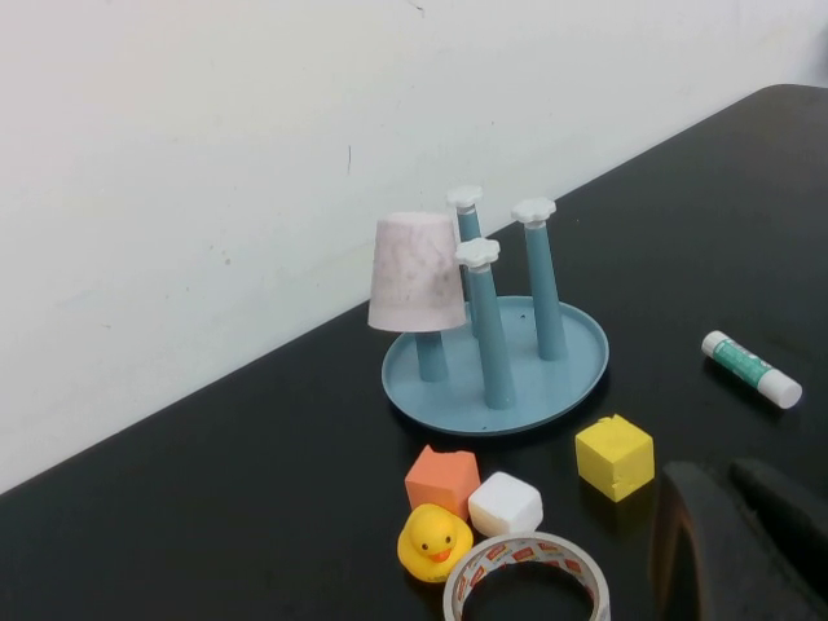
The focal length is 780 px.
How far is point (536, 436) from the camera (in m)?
0.588
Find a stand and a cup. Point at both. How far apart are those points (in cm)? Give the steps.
Stand: at (569, 375), depth: about 64.1 cm
Cup: at (414, 272), depth: about 58.8 cm
Offset in the image plane: about 15.0 cm
Depth offset = 64.1 - 58.8 = 5.3 cm
Total distance = sqrt(offset in the image plane^2 + depth offset^2) = sqrt(15.0^2 + 5.3^2) = 15.9 cm
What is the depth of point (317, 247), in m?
0.790
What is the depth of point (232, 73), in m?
0.680
